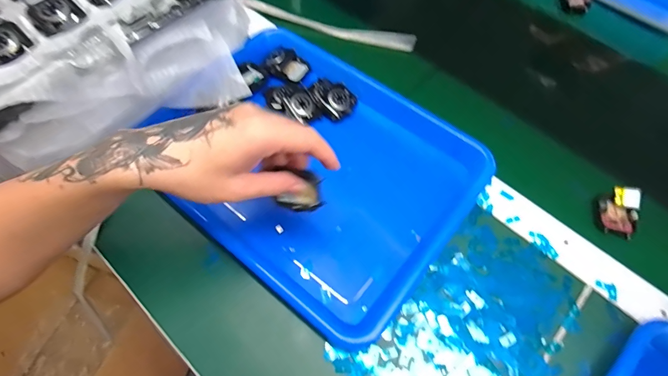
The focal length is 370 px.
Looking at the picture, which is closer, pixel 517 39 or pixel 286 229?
pixel 286 229

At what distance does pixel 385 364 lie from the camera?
12.71 inches

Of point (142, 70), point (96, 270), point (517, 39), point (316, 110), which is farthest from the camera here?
point (96, 270)

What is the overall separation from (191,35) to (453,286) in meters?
0.35

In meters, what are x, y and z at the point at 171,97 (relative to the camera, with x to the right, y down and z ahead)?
(-0.175, -0.098, 0.403)

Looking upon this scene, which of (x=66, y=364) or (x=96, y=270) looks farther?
(x=96, y=270)

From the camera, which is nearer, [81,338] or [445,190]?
[445,190]

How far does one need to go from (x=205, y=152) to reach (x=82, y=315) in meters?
1.01

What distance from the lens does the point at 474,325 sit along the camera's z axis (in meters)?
0.34

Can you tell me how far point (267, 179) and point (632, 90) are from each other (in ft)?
3.14

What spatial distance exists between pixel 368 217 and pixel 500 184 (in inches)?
5.93

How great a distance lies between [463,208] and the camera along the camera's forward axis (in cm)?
36.6

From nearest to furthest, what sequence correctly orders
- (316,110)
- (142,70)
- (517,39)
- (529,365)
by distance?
(529,365) < (142,70) < (316,110) < (517,39)

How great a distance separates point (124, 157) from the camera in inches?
9.70

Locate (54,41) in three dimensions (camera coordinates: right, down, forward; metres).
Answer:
(-0.231, -0.121, 0.309)

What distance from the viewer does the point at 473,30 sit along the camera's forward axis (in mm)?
917

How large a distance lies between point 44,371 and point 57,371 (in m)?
0.03

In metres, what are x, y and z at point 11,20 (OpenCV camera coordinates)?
(-0.281, -0.146, 0.326)

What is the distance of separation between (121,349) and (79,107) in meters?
0.75

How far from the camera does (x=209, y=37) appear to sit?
1.263 feet

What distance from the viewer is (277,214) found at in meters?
0.38

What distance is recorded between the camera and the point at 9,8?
1.076 ft

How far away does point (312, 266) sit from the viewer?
14.25 inches
